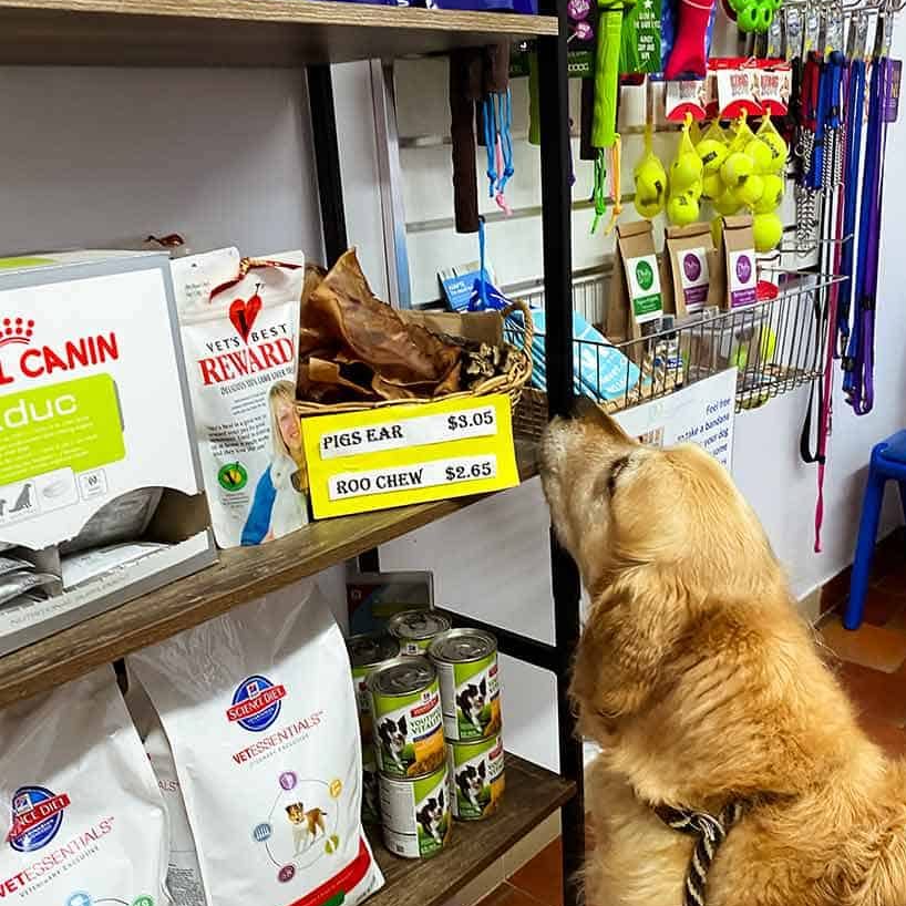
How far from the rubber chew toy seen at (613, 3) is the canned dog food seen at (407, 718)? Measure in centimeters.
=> 82.0
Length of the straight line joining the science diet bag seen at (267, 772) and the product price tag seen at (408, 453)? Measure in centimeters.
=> 29.5
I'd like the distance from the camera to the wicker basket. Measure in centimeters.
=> 113.6
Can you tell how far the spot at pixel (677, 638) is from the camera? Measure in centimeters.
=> 114.5
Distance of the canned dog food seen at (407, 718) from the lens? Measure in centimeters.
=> 124.8
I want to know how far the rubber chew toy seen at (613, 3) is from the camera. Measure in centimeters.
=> 145.4
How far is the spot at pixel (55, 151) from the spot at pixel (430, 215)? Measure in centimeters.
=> 46.6
